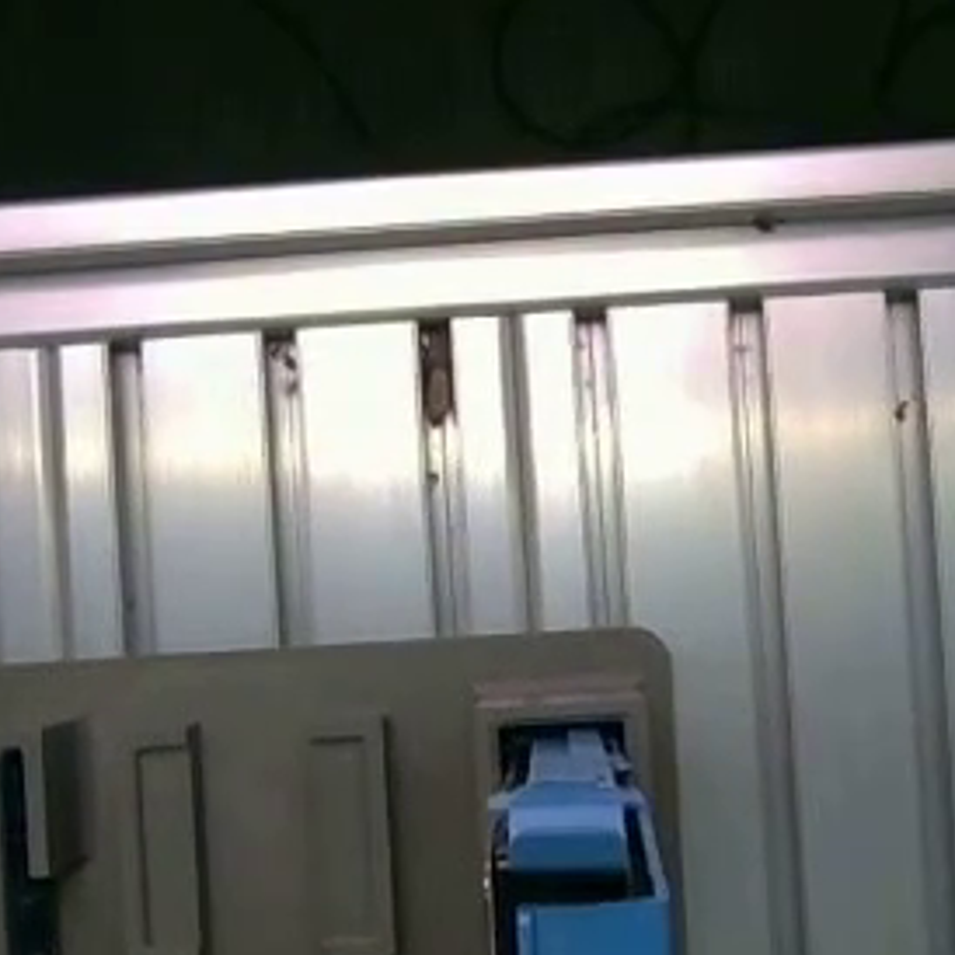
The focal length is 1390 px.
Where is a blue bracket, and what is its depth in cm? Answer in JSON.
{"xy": [587, 887], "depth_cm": 19.3}
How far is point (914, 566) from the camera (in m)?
0.355
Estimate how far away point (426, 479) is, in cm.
35.7
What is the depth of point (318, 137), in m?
1.195
